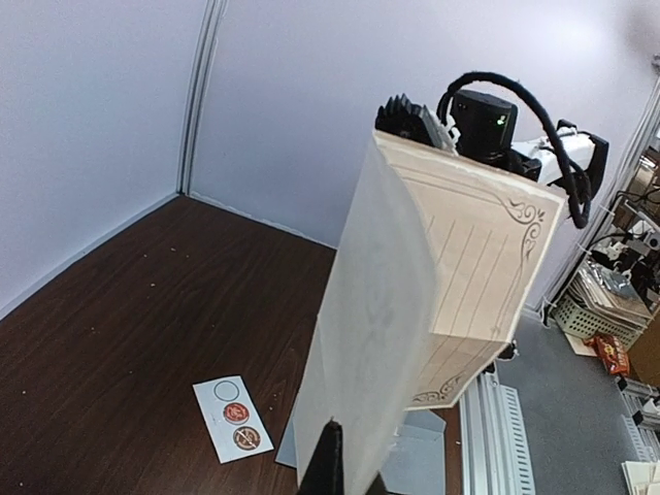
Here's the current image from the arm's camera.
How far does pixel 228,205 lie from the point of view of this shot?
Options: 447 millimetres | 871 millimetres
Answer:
871 millimetres
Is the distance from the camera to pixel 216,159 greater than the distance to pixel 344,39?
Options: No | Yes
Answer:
Yes
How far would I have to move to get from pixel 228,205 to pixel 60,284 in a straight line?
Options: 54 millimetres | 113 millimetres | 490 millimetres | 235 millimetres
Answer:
490 millimetres
